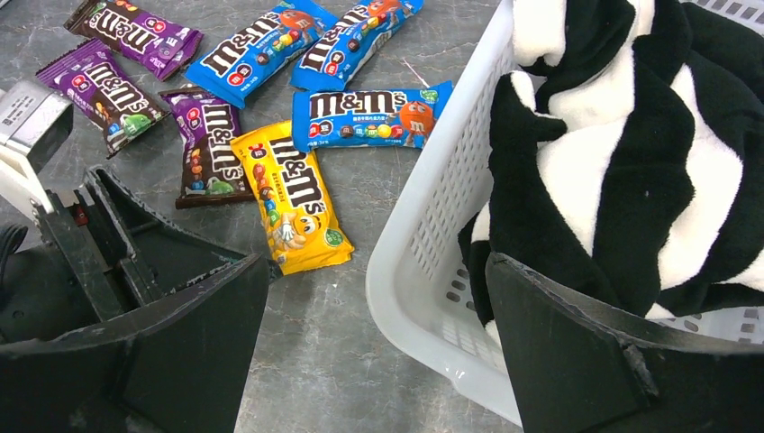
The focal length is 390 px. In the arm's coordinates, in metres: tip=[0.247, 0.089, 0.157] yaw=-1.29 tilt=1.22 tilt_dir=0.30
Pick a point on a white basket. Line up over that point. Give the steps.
White basket: pixel (417, 281)
Where the gripper would land: (381, 281)
Error right in the image ~ 0.020 m
Error up in the image ~ 0.008 m
Image right, in the arm's axes = (cos(yaw), sin(yaw)) = (cos(-1.29), sin(-1.29)) = (0.277, -0.961)
Image up, in the arm's axes = (-sin(yaw), cos(yaw)) = (0.961, 0.277)
Move = error right * image right + error up * image up = 0.020 * (0.277, -0.961) + 0.008 * (0.961, 0.277) = (0.013, -0.017) m
New position = tip + move = (0.247, 0.089) + (0.013, -0.017) = (0.260, 0.072) m
Distance to move = sqrt(0.013**2 + (-0.017)**2) = 0.021 m
Lined up before the move (within 0.02 m)? 0.021 >= 0.02, so no
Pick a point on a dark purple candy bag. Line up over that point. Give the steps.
Dark purple candy bag: pixel (152, 41)
Where the gripper would land: (381, 281)
Error right in the image ~ -0.215 m
Error up in the image ~ 0.236 m
Image right, in the arm's axes = (cos(yaw), sin(yaw)) = (cos(-1.29), sin(-1.29)) = (0.277, -0.961)
Image up, in the arm's axes = (-sin(yaw), cos(yaw)) = (0.961, 0.277)
Move = error right * image right + error up * image up = -0.215 * (0.277, -0.961) + 0.236 * (0.961, 0.277) = (0.167, 0.272) m
New position = tip + move = (0.247, 0.089) + (0.167, 0.272) = (0.414, 0.361) m
Distance to move = sqrt(0.167**2 + 0.272**2) = 0.319 m
Lined up before the move (within 0.02 m)? 0.319 >= 0.02, so no
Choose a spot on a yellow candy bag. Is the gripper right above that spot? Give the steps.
Yellow candy bag: pixel (309, 244)
Where the gripper would land: (381, 281)
Error right in the image ~ -0.057 m
Error up in the image ~ 0.041 m
Image right, in the arm's axes = (cos(yaw), sin(yaw)) = (cos(-1.29), sin(-1.29)) = (0.277, -0.961)
Image up, in the arm's axes = (-sin(yaw), cos(yaw)) = (0.961, 0.277)
Move = error right * image right + error up * image up = -0.057 * (0.277, -0.961) + 0.041 * (0.961, 0.277) = (0.024, 0.066) m
New position = tip + move = (0.247, 0.089) + (0.024, 0.066) = (0.271, 0.155) m
Distance to move = sqrt(0.024**2 + 0.066**2) = 0.070 m
Lined up (within 0.02 m)? 0.070 >= 0.02, so no
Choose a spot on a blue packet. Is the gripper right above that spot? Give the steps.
Blue packet: pixel (248, 58)
Where the gripper would land: (381, 281)
Error right in the image ~ -0.118 m
Error up in the image ~ 0.204 m
Image right, in the arm's axes = (cos(yaw), sin(yaw)) = (cos(-1.29), sin(-1.29)) = (0.277, -0.961)
Image up, in the arm's axes = (-sin(yaw), cos(yaw)) = (0.961, 0.277)
Move = error right * image right + error up * image up = -0.118 * (0.277, -0.961) + 0.204 * (0.961, 0.277) = (0.163, 0.170) m
New position = tip + move = (0.247, 0.089) + (0.163, 0.170) = (0.410, 0.259) m
Distance to move = sqrt(0.163**2 + 0.170**2) = 0.236 m
Lined up (within 0.02 m)? 0.236 >= 0.02, so no
